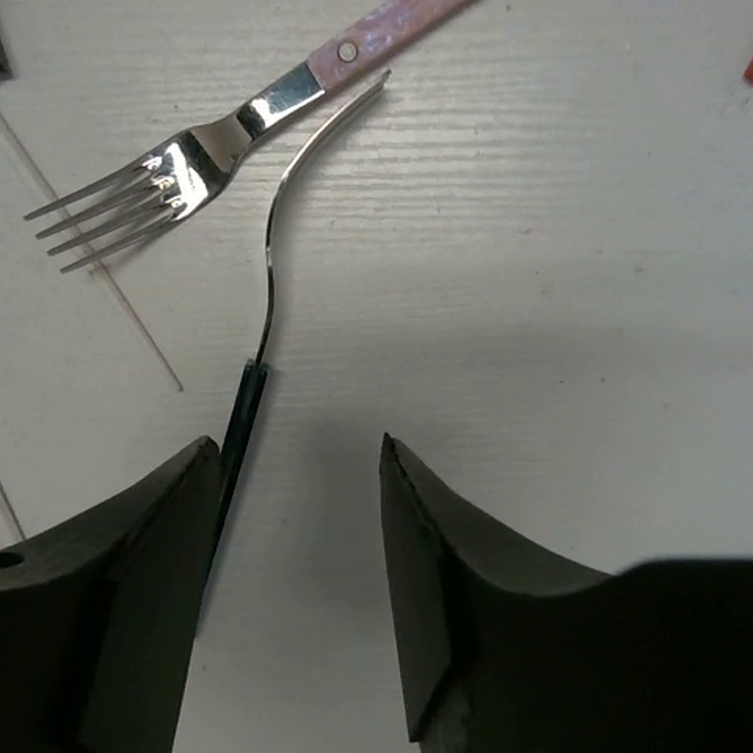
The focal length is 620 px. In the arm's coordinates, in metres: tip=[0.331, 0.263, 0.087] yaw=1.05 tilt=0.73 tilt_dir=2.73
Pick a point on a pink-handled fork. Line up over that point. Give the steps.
Pink-handled fork: pixel (200, 165)
Spot straight below the gripper: (327, 400)
Error right in the picture ≈ -0.042 m
Error up in the picture ≈ 0.080 m
Picture right, in the arm's axes = (cos(yaw), sin(yaw)) = (cos(1.05), sin(1.05)) = (0.498, 0.867)
Picture up, in the arm's axes = (-sin(yaw), cos(yaw)) = (-0.867, 0.498)
Move = error right × picture right + error up × picture up = -0.042 × (0.498, 0.867) + 0.080 × (-0.867, 0.498) = (-0.090, 0.003) m
Target = tip + move = (0.331, 0.263) + (-0.090, 0.003) = (0.241, 0.266) m
Distance to move = √((-0.090)² + 0.003²) = 0.090 m
Lined up to begin with (within 0.02 m)? 0.090 ≥ 0.02, so no
